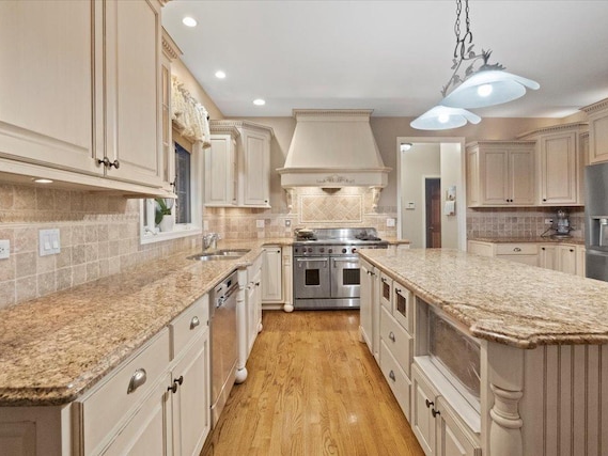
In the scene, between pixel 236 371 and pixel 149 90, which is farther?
pixel 236 371

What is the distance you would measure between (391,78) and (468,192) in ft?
7.62

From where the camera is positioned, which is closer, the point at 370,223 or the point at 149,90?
the point at 149,90

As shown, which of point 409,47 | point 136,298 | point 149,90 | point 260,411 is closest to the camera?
point 136,298

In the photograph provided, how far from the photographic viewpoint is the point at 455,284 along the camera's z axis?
1.42 m

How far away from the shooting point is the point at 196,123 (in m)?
2.86

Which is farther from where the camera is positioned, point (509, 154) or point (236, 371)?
point (509, 154)

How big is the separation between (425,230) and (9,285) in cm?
666

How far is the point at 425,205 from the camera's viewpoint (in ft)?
22.0

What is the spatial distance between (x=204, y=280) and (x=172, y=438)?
2.35ft

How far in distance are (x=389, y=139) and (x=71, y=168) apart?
4367 millimetres

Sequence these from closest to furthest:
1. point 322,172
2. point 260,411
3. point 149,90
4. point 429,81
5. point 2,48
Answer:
point 2,48 < point 149,90 < point 260,411 < point 429,81 < point 322,172

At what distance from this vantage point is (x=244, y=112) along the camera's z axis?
4.50m

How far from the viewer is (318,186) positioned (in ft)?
13.7

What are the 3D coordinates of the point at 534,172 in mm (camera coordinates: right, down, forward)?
(3368, -812, 4469)

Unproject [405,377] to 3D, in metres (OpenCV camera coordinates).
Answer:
(0.55, 0.82, 1.68)

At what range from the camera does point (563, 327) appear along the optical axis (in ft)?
2.92

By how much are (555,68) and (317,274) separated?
3.46 meters

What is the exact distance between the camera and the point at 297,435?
1.76 metres

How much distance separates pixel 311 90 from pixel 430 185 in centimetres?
412

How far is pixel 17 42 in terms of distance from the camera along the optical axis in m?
0.84

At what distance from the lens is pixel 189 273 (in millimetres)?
1831

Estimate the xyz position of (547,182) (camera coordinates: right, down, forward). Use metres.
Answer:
(3.46, -0.65, 4.34)
